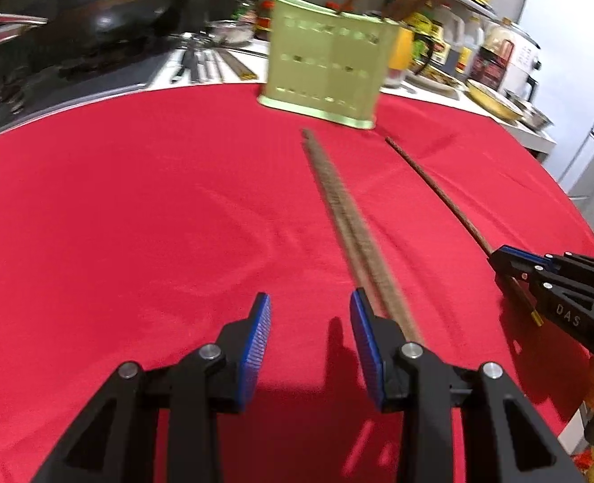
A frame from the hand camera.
Question: Give the depth of pixel 257,222 relative to the camera. (in cm) Tell me briefly.
Answer: 18.6 cm, roughly.

Question: Given pixel 432,332 and pixel 423,228, return the one farther from the camera. Answer in a sentence.
Answer: It's pixel 423,228.

Question: Which has the lower depth value, pixel 404,134 or pixel 220,373? Answer in a sentence.
Answer: Pixel 220,373 is nearer.

Question: Can you tell how far pixel 295,8 is from the camera? (in cm) Answer in a sentence.
Answer: Pixel 295,8 sits about 20.1 cm away.

Question: Please report the distance between the lens and pixel 220,213. (in cm) Tell me briefly.
Answer: Estimated at 18.6 cm.

